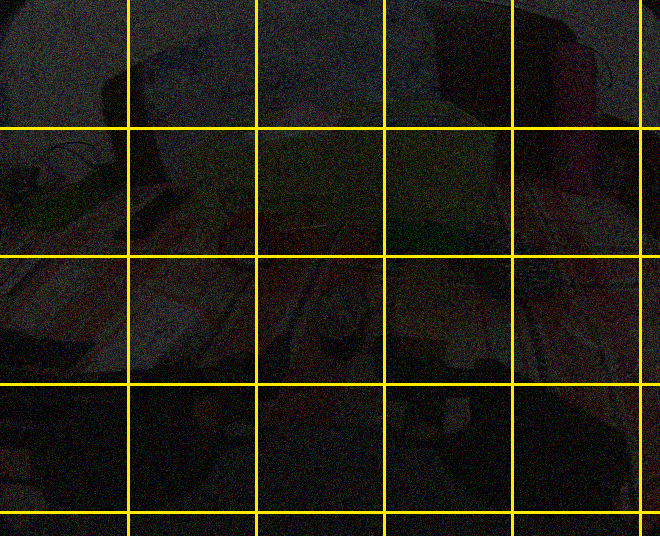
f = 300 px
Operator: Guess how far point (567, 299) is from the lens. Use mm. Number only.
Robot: 173
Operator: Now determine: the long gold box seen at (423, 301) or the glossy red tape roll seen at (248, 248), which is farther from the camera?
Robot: glossy red tape roll
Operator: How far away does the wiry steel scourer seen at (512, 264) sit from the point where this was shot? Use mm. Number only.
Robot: 168
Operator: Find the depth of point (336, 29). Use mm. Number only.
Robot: 311
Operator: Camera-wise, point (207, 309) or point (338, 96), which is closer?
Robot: point (207, 309)
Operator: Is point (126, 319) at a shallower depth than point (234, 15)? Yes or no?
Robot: yes
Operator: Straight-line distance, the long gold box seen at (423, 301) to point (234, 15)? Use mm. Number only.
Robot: 485
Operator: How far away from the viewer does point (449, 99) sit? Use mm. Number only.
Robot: 332
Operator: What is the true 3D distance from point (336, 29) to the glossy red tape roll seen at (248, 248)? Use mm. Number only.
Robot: 313
